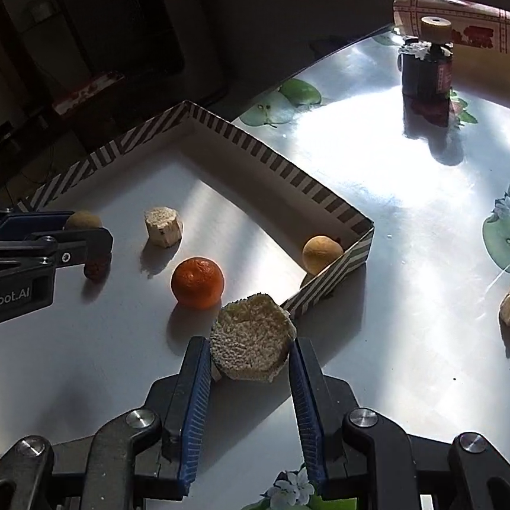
Query: Is the tangerine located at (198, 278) too wide to fit between gripper fingers that open to 2cm? Answer yes or no.
Result: Yes
Query: Taking the beige chunk located at (251, 334) as the fixed target, in which direction, right or left, must the pale rough chunk located at (162, 222) travel within the frame?
Result: right
Query: To end up at the beige chunk located at (251, 334), does the pale rough chunk located at (162, 222) have to move farther from the camera or closer to it?
Result: closer
Query: Toward the beige chunk located at (251, 334) in the image: is the pale rough chunk located at (162, 222) moved up or down?
Result: down
